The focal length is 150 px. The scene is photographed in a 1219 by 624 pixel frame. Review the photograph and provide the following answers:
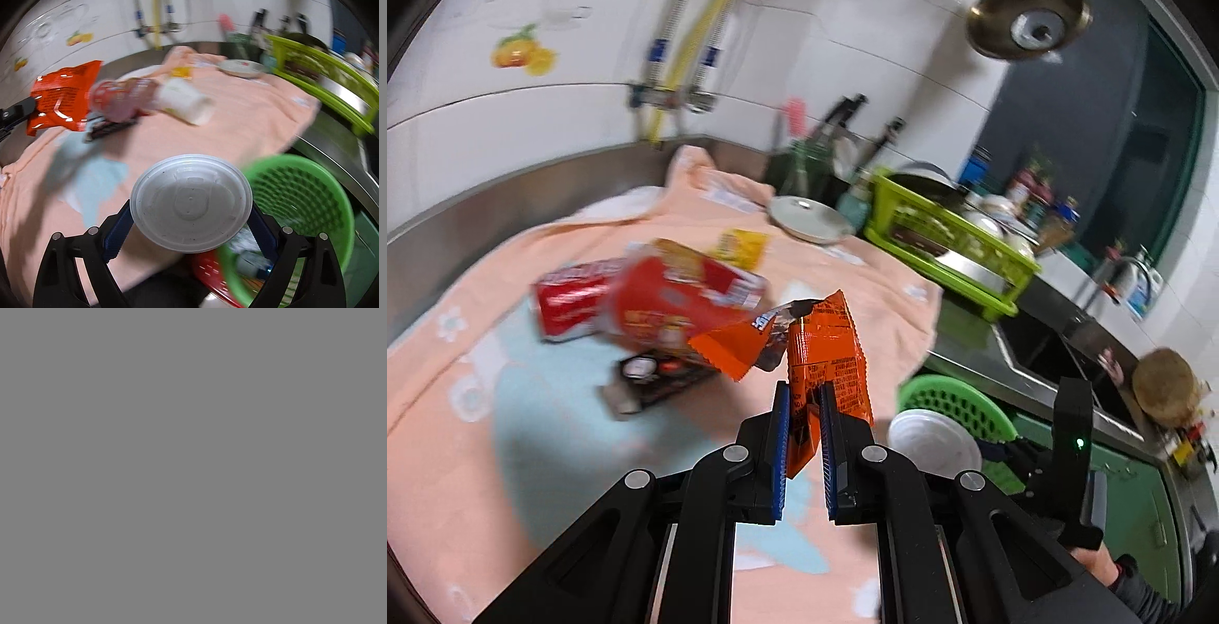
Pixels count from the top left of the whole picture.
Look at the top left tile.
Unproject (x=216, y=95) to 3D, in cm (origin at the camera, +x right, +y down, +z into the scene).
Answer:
(6.4, -15.2, 31.3)

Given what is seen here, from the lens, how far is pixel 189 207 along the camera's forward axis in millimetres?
104

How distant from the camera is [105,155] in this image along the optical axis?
22.1cm

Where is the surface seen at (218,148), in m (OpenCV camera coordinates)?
(0.042, -0.019, 0.205)

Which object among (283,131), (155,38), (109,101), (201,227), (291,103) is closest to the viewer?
(201,227)

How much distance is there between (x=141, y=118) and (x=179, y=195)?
0.23 m

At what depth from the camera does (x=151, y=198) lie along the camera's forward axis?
10.7 cm

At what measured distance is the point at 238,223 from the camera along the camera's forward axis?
0.296 ft

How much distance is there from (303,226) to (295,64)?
0.43 m

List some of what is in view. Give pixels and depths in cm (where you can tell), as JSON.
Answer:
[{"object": "round white plastic lid", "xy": [191, 204], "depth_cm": 10.6}, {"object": "red basket", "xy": [208, 270]}, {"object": "green perforated basket", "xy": [296, 197], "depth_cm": 26.2}]

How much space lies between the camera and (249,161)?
218mm

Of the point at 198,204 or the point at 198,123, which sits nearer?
the point at 198,204

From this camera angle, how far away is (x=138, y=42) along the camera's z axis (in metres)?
0.41

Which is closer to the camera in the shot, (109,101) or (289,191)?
(109,101)

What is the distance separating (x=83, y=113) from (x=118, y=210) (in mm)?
117

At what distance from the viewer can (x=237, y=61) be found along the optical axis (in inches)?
18.72

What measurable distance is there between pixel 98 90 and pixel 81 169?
6.19 inches

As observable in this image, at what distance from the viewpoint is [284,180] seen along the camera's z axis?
25.5 centimetres
